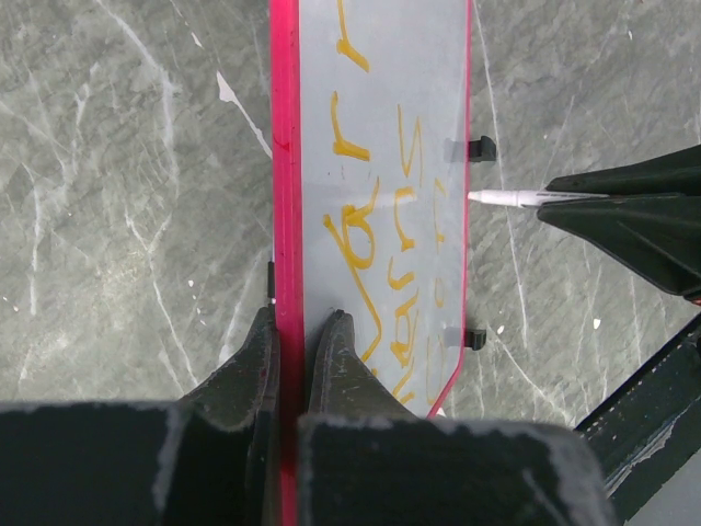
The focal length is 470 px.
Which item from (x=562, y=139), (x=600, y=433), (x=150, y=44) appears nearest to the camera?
(x=150, y=44)

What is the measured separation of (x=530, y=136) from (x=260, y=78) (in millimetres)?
233

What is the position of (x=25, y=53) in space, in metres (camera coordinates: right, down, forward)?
(-0.204, -0.132, 0.285)

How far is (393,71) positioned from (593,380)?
0.389 m

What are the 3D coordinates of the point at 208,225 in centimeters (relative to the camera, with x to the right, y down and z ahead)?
(-10.1, -2.7, 33.0)

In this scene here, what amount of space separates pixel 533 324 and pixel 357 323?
0.314m

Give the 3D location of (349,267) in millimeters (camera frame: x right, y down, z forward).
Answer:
(0, 2, 155)

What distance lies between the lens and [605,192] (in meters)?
0.243

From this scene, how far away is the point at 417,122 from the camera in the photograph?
233 millimetres

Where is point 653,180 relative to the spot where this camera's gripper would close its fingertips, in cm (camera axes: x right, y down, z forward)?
(15.4, -5.7, 7.7)

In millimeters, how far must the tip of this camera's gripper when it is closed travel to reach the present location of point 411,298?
91

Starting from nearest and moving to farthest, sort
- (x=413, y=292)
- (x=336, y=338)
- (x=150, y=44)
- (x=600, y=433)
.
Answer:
1. (x=336, y=338)
2. (x=413, y=292)
3. (x=150, y=44)
4. (x=600, y=433)

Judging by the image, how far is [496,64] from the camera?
395 mm

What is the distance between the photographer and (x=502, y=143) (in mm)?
403

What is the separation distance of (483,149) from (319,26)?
25.6 centimetres

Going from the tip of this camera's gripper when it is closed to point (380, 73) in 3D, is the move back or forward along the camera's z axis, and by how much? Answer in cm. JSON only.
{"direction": "forward", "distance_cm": 3.2}

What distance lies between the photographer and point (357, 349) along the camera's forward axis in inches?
6.45

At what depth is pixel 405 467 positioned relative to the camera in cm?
3.3

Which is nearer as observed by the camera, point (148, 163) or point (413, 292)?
point (413, 292)

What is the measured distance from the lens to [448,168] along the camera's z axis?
1.001 ft

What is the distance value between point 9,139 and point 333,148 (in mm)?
259

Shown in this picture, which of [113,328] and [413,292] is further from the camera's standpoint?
[113,328]

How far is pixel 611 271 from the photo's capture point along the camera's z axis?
455 millimetres

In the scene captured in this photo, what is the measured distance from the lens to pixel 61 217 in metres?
0.300

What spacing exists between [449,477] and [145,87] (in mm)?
339

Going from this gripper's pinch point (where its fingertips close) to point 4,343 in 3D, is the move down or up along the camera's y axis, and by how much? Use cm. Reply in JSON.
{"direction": "down", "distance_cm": 3.4}

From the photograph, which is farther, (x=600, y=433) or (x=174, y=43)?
(x=600, y=433)
